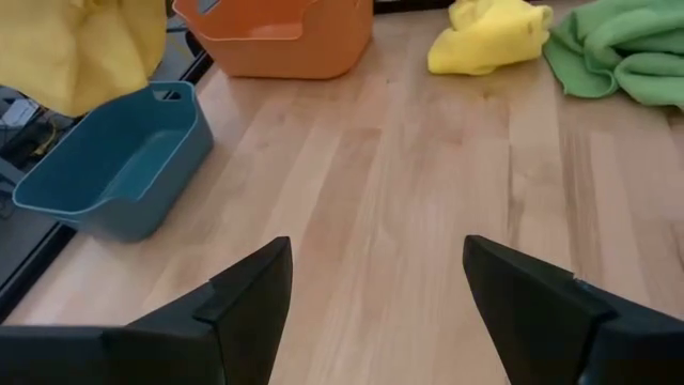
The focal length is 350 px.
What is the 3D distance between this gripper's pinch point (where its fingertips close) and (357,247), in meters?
0.216

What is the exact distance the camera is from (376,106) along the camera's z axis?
44.6cm

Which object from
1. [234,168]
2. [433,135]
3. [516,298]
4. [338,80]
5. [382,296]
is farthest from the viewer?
[338,80]

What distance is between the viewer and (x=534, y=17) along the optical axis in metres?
0.378

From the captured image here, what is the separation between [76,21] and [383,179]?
0.290 meters

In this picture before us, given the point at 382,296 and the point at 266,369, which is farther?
the point at 382,296

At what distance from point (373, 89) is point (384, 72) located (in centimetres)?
3.8

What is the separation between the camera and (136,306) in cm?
33.6

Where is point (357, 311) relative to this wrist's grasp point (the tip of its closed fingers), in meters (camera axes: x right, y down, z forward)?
(0.000, 0.077, 0.177)

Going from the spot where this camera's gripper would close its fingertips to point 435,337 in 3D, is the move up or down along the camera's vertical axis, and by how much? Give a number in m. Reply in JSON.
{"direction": "down", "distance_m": 0.088}

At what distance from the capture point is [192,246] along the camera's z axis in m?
0.368

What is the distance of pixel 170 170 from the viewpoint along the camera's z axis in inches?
15.57

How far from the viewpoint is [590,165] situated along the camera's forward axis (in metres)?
0.323

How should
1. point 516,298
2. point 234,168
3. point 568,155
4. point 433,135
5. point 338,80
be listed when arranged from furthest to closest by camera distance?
point 338,80 > point 234,168 > point 433,135 > point 568,155 > point 516,298

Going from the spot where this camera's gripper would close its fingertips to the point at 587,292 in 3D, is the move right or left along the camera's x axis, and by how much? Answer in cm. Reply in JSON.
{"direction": "right", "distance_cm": 3.7}

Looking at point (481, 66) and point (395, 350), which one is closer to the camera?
point (395, 350)

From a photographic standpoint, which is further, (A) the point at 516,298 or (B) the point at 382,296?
(B) the point at 382,296

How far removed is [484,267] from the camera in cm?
9.2

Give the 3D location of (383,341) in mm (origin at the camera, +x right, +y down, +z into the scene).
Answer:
(30, 113, 267)

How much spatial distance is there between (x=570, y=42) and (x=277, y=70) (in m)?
0.383

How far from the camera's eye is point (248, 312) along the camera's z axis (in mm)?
73

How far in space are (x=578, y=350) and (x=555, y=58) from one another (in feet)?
1.511

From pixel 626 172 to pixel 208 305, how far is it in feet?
1.230

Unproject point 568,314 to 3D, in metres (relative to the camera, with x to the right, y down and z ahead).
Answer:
(0.041, 0.022, 0.062)

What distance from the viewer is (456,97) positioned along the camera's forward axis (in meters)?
0.422

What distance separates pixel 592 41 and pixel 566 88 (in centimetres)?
5.3

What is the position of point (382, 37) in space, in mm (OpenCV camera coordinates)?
(59, -250, 545)
